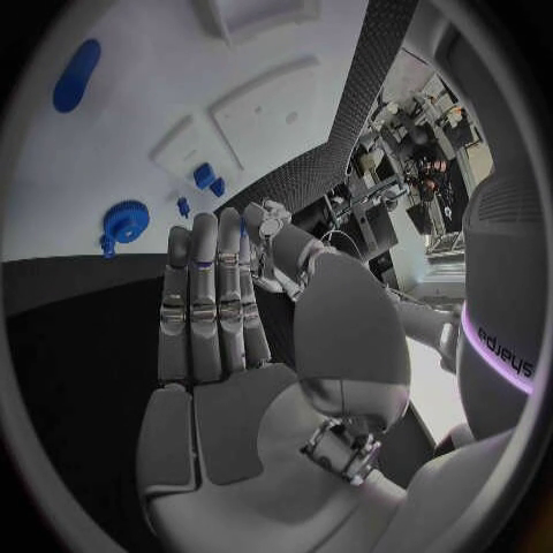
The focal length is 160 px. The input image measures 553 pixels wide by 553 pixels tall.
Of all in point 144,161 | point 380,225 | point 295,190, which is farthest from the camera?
point 380,225

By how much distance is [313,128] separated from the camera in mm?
191

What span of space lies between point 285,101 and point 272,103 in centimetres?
1.6

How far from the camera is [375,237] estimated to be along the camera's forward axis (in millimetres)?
1156

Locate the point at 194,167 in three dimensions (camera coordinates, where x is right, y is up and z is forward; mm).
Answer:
(-91, 101, 151)

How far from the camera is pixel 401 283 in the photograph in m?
3.190

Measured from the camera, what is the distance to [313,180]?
40.3 cm

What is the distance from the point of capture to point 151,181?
0.128m

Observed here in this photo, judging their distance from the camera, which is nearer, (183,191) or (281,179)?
(183,191)

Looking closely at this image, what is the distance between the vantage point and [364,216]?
1.144 meters

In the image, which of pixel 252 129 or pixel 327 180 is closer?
pixel 252 129

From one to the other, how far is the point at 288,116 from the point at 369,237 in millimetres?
1318

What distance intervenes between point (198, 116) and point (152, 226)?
16.3 cm

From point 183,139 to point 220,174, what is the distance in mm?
82

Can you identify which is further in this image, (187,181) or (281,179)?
(281,179)

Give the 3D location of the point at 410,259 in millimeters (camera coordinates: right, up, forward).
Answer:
(3269, 308, 2809)

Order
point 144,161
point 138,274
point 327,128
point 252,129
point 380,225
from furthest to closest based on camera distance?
point 380,225, point 138,274, point 327,128, point 252,129, point 144,161

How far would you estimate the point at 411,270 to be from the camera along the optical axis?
2850 millimetres

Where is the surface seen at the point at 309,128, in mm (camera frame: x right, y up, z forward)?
(55, 176, 188)

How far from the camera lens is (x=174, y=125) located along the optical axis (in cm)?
9.3

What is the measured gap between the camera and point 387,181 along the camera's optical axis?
956 mm

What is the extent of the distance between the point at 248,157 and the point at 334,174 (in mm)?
357

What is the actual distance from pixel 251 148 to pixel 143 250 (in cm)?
23.8
